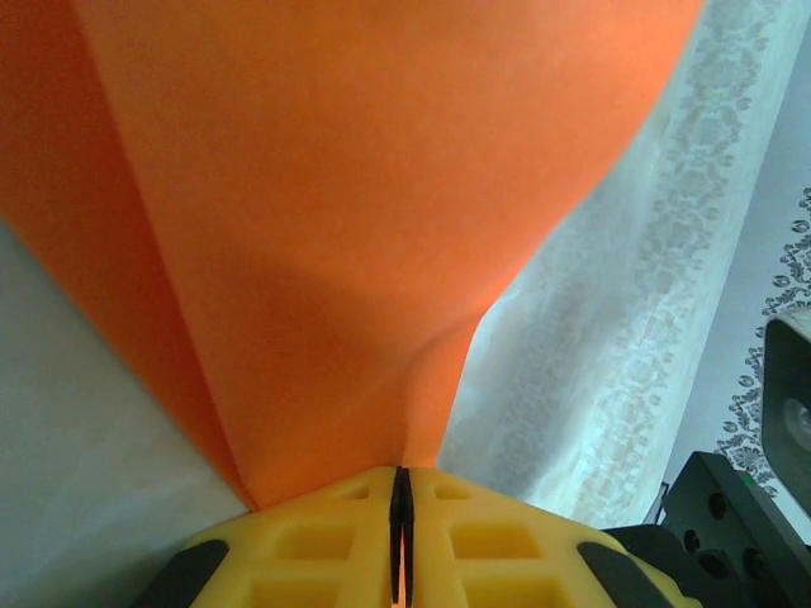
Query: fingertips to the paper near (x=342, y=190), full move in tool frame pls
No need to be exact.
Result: 8 mm left; 57 mm up; 4 mm back.
